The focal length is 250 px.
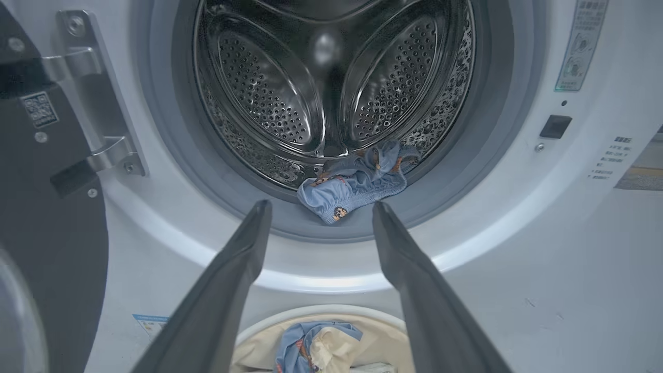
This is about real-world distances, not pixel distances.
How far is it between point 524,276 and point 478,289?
0.216 ft

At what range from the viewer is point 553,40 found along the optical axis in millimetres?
191

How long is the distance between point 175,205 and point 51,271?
0.117m

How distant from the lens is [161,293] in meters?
0.358

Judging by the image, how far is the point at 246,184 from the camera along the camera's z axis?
1.061ft

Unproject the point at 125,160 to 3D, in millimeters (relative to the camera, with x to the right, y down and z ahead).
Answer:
(-201, -20, 245)

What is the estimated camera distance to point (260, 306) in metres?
0.368

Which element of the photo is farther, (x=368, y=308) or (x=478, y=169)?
(x=368, y=308)

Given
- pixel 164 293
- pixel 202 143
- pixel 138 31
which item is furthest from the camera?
pixel 164 293

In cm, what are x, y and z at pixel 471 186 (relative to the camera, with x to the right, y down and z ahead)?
(15.4, 0.6, 27.5)

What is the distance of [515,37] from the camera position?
0.186 meters

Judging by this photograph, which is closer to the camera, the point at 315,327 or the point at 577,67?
the point at 577,67

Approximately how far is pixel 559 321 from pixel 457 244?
0.507 m

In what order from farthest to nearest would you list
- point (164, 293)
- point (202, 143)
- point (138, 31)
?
1. point (164, 293)
2. point (202, 143)
3. point (138, 31)

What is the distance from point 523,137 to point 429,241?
0.523 ft

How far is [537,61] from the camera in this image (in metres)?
0.197

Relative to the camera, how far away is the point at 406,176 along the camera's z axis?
334 millimetres

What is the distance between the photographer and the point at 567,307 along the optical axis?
59.6 cm

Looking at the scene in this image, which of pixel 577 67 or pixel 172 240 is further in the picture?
pixel 172 240

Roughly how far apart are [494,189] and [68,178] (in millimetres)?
394

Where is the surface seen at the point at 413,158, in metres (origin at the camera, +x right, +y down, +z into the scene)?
(0.109, -0.028, 0.332)

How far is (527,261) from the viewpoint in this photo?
12.87 inches

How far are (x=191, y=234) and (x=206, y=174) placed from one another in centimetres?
9.6
